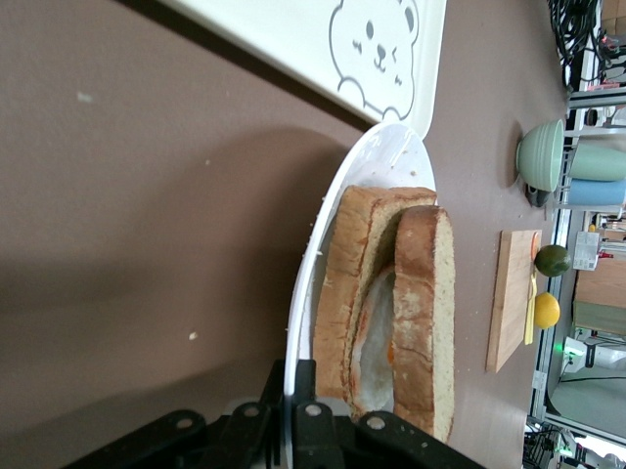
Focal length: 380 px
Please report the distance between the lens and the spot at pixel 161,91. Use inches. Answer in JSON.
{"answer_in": 5.6}
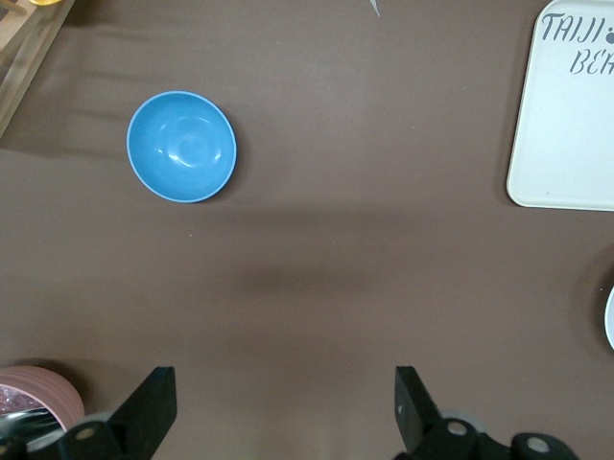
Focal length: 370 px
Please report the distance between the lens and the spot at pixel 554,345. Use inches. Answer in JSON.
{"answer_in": 22.9}
